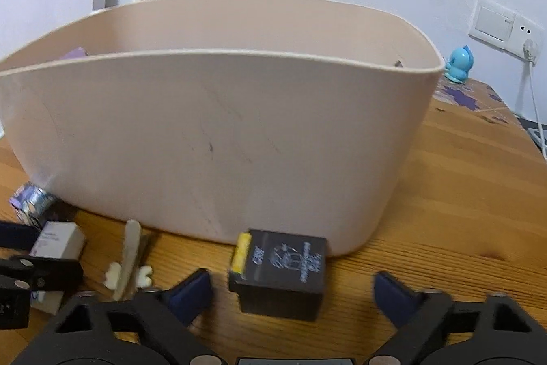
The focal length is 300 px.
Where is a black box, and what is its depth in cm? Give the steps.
Pixel: (277, 271)
Endpoints: (231, 269), (324, 280)
Size in pixels = √((324 − 231)² + (280 − 269)²) = 94 px
Real size ≈ 4.2 cm
Distance = focal length × real size / size in pixels = 300 × 4.2 / 94 = 13.4 cm
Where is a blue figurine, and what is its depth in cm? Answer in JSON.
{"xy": [460, 63], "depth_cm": 43.2}
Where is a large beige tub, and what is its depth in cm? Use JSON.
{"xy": [207, 117], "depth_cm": 10.0}
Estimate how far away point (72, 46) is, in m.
0.20
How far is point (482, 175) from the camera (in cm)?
25.8
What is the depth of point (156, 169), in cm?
12.5
